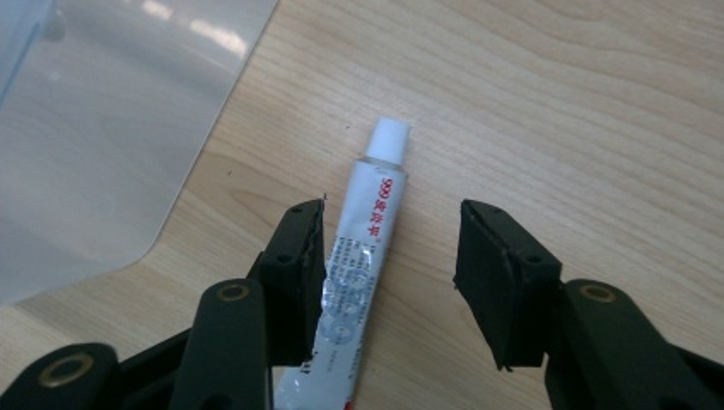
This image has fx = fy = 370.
Q: From this photo, how wide is the white cap?
A: ~0.013 m
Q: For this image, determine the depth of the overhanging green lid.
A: not in view
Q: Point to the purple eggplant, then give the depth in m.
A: not found
